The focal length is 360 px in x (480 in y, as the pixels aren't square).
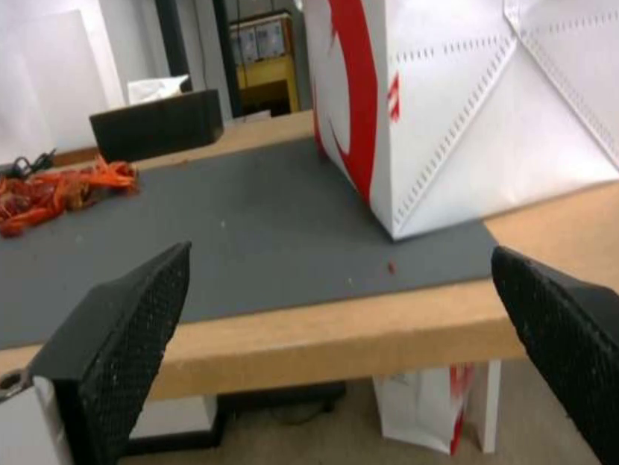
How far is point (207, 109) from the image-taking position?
27.51 inches

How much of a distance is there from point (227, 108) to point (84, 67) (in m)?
0.76

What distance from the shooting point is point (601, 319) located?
80mm

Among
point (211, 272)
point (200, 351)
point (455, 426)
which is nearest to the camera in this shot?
point (200, 351)

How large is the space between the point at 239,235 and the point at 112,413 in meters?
0.26

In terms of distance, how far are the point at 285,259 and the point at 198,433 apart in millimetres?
1045

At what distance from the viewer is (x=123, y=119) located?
68.6 cm

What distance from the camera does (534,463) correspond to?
957mm

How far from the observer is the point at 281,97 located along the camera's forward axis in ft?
8.20

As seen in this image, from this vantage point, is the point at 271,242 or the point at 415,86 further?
the point at 271,242

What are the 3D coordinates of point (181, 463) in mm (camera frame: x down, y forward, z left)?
(551, 1131, 407)

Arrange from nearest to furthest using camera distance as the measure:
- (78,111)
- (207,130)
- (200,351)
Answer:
(200,351)
(207,130)
(78,111)

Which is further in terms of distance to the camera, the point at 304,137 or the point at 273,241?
the point at 304,137

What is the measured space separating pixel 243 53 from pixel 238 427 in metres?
1.79

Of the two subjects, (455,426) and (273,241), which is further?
(455,426)

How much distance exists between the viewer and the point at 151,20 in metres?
1.01

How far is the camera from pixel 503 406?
3.601ft

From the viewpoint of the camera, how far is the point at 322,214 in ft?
1.10

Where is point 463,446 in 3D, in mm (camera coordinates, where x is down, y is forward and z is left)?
(461, 1021, -441)

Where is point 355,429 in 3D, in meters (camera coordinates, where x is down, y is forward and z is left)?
(0.463, 1.117, -0.143)

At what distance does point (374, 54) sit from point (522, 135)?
0.395 feet

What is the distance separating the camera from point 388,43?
22.9cm
